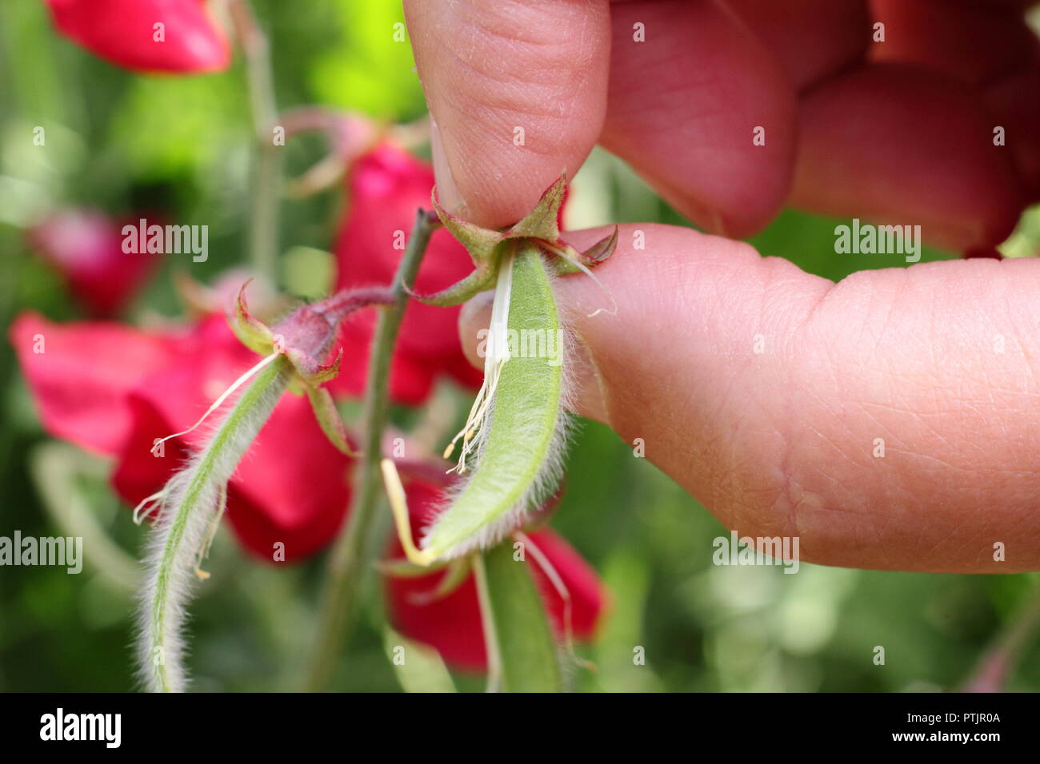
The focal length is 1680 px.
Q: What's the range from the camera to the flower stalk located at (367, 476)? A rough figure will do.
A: ~173 millimetres
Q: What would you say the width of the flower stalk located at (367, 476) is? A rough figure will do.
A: ~2 millimetres
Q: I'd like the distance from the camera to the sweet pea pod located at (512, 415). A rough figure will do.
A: ~142 millimetres
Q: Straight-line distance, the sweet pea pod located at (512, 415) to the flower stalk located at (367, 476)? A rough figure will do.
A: ~35 millimetres
